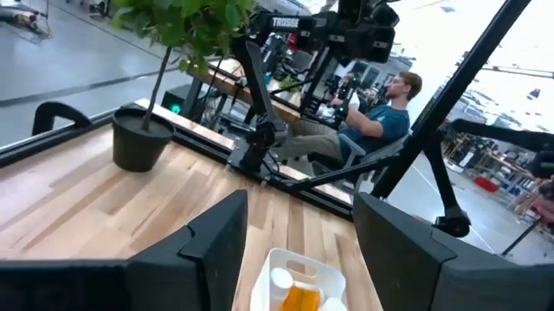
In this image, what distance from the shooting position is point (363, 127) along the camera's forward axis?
220.1 centimetres

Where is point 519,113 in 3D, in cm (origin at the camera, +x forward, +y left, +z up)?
(385.9, -335.1, 61.8)

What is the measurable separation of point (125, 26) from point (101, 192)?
28.3 centimetres

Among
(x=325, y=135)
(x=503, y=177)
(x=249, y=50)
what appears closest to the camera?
(x=249, y=50)

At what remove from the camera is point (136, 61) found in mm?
4286

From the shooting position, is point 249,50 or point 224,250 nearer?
point 224,250

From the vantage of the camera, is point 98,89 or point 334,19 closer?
point 334,19

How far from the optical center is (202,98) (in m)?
2.13

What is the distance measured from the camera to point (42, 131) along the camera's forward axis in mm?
587

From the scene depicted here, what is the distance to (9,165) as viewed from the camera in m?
0.45

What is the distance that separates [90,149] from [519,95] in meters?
5.01

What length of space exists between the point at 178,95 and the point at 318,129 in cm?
120.5

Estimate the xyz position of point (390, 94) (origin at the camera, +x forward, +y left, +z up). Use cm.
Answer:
(230.6, -92.1, 52.4)

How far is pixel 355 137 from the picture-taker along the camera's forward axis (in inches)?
91.75

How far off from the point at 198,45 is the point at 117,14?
124 millimetres

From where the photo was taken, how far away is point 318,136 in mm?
2398

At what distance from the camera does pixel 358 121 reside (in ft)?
7.21
